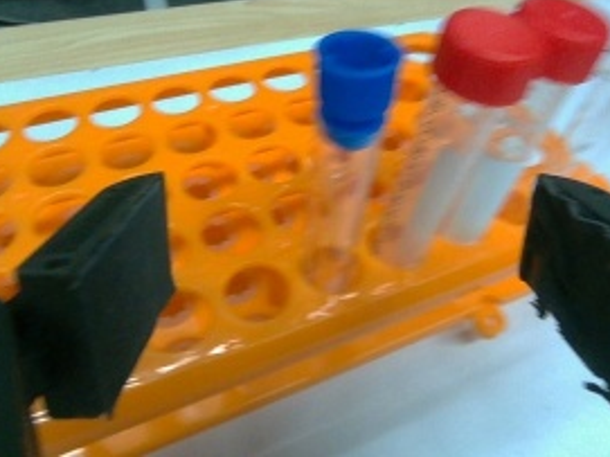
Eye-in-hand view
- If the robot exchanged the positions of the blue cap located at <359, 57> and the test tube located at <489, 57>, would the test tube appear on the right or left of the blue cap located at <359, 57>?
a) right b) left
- b
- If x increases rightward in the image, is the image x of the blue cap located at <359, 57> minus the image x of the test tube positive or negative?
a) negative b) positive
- a
